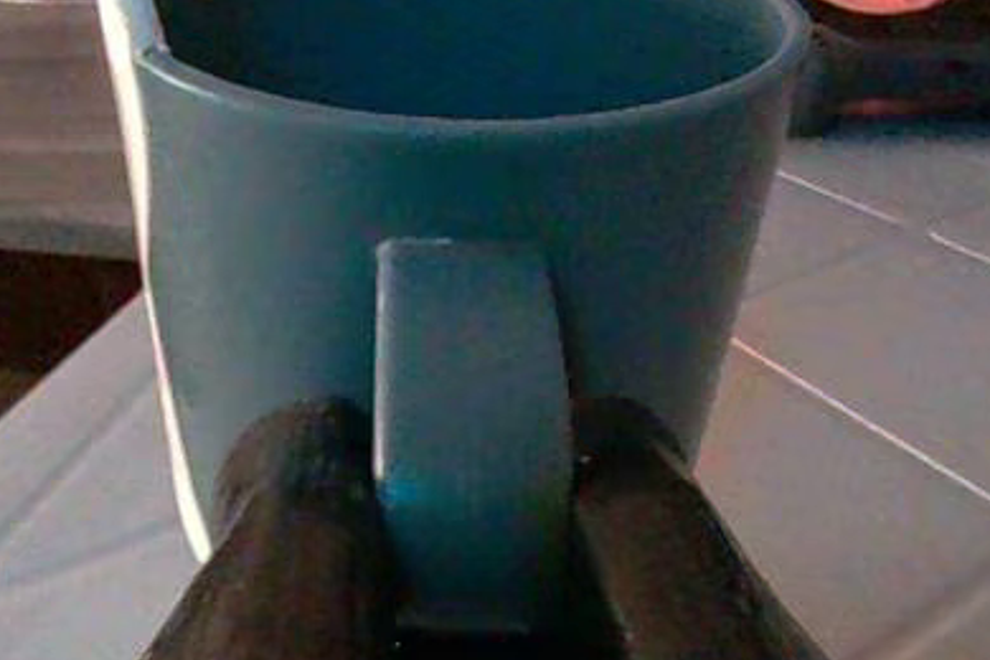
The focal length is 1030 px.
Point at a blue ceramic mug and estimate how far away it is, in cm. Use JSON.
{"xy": [453, 163], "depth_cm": 8.4}
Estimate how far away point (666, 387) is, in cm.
11.3
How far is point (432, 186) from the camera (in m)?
0.085
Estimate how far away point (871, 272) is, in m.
0.294
